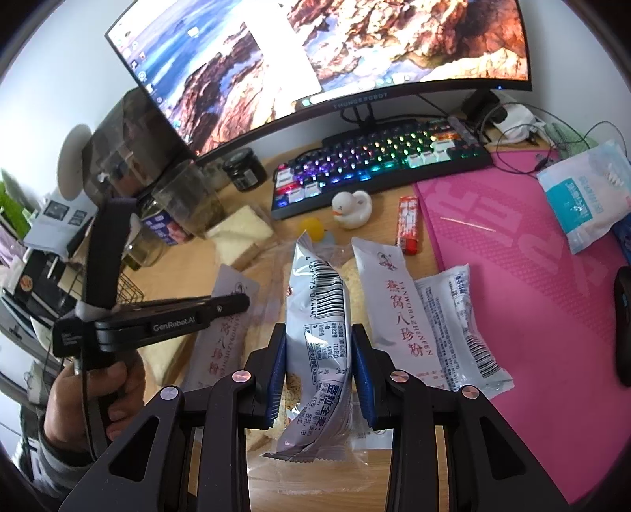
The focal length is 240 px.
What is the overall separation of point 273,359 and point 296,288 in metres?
0.043

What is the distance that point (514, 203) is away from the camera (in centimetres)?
20.0

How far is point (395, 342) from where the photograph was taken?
0.143 meters

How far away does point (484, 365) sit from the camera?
116 millimetres

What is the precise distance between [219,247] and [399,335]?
10.43 inches

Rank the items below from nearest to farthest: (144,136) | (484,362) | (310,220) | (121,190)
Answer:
(484,362)
(310,220)
(144,136)
(121,190)

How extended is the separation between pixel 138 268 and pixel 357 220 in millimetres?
494

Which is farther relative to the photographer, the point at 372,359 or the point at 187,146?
the point at 187,146

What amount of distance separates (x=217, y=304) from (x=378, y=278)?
0.133m

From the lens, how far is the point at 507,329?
0.472 feet

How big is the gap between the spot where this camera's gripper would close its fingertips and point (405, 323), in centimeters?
6.5

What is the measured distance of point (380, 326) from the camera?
151mm

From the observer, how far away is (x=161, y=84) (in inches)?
8.79

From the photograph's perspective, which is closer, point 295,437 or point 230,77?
point 295,437

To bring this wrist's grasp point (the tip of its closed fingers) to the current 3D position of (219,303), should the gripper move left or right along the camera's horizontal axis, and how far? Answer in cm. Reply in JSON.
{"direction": "left", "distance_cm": 8.2}

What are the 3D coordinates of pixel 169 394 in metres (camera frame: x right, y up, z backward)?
(-0.049, -0.043, -0.063)

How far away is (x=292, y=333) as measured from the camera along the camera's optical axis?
0.115 metres

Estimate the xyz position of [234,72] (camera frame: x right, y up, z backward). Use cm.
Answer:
(-10.4, 25.0, -22.8)

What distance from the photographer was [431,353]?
0.448ft

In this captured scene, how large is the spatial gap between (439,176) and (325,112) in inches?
6.69

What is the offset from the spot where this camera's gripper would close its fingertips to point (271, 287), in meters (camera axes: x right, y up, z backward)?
(-0.047, 0.012, -0.133)

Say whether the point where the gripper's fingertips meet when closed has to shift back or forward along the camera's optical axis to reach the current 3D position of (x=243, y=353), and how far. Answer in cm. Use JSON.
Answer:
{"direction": "forward", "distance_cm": 8.3}

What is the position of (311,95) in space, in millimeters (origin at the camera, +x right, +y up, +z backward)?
(-3, 219, -259)

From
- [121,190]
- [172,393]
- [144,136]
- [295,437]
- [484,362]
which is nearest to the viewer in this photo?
[172,393]

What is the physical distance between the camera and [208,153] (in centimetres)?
33.4

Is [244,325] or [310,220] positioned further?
[310,220]

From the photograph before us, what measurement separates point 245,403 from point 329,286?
0.070 m
